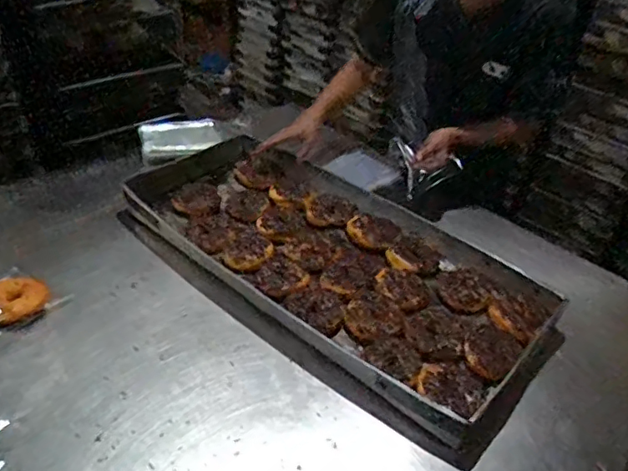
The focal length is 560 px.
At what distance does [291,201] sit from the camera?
1.164 meters

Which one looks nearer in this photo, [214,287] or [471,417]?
[471,417]

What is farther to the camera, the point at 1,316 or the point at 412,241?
the point at 412,241

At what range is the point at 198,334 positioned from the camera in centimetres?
90.5

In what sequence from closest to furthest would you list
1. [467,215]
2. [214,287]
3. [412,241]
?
[214,287] → [412,241] → [467,215]

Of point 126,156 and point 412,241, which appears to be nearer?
point 412,241

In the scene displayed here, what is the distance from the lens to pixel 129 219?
1.124 meters

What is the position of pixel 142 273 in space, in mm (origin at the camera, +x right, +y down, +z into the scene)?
(-313, 69, 1018)

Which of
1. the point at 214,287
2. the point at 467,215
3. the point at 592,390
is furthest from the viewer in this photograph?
the point at 467,215

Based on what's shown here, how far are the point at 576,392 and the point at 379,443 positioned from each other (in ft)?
1.102

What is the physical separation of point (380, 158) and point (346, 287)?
513 mm

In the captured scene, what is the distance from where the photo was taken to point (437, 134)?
46.23 inches

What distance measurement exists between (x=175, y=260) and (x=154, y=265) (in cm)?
4.0

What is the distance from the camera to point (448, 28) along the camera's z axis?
1210mm

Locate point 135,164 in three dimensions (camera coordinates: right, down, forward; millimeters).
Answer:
(-415, -164, 1298)

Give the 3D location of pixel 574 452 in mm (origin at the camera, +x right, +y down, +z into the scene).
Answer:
(369, 308, 791)

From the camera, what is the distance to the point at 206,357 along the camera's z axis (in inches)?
34.15

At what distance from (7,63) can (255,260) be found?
2.528 feet

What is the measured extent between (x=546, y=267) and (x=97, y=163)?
1051mm

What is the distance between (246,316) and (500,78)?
0.715 m

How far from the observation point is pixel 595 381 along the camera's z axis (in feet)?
2.905

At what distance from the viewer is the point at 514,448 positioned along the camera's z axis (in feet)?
2.549

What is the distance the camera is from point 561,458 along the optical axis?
2.560 ft
